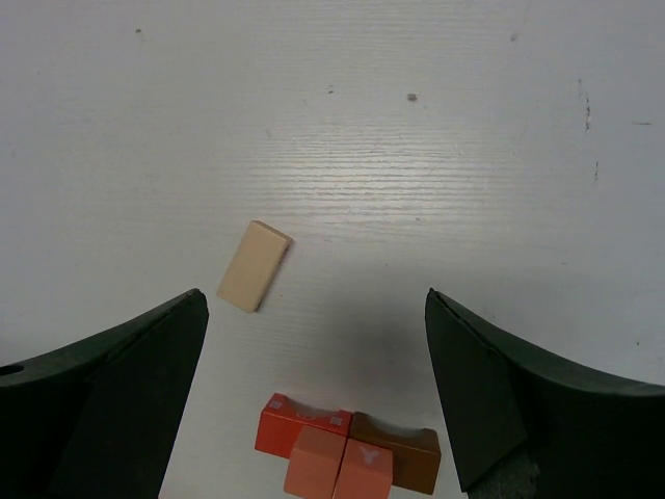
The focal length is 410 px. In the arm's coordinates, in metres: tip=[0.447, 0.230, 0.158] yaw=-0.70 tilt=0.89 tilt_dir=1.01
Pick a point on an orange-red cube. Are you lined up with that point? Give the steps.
Orange-red cube: at (317, 452)
Where the gripper would land if it went straight down: (357, 277)
Offset right in the picture ≈ -0.016 m
Offset up in the picture ≈ -0.100 m
Picture right, in the arm's axes = (cos(yaw), sin(yaw)) = (cos(-0.70), sin(-0.70)) = (0.765, -0.644)
Picture up, in the arm's axes = (-sin(yaw), cos(yaw)) = (0.644, 0.765)
Move = offset right × picture right + offset up × picture up = -0.016 × (0.765, -0.644) + (-0.100) × (0.644, 0.765) = (-0.077, -0.066) m
Target = tip + move = (0.447, 0.230) + (-0.077, -0.066) = (0.370, 0.164) m
Distance to move = √((-0.077)² + (-0.066)²) = 0.101 m
Lined up (within 0.02 m)? 0.101 ≥ 0.02, so no
